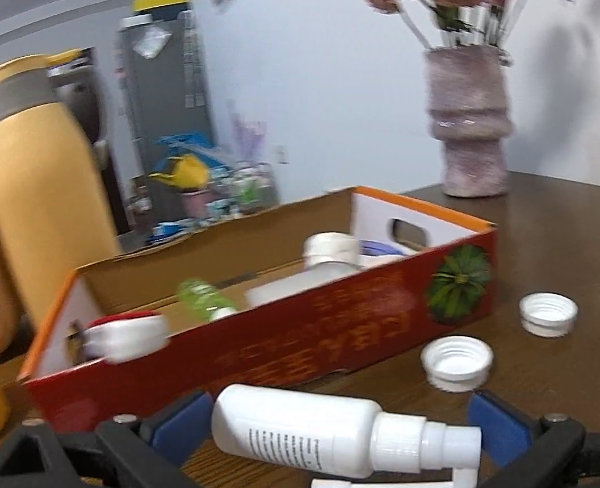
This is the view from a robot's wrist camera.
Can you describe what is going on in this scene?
A gripper is at a dark wooden table, with a white plastic bottle lying sideways between its blue-padded fingers. Behind it is an open cardboard box holding several containers, with two loose white caps nearby. A vase of flowers stands further back, and a cluttered area with a grey cabinet is visible in the background.
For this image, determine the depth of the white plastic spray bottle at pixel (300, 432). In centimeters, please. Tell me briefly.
Approximately 12.7 cm.
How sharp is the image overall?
Somewhat blurry, especially the background
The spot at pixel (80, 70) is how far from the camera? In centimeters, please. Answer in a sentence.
Its depth is about 40.9 cm.
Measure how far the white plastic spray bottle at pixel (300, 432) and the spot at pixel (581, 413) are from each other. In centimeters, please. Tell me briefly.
Somewhere around 16.8 cm.
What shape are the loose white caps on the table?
They are round and shallow, like short cylinders.
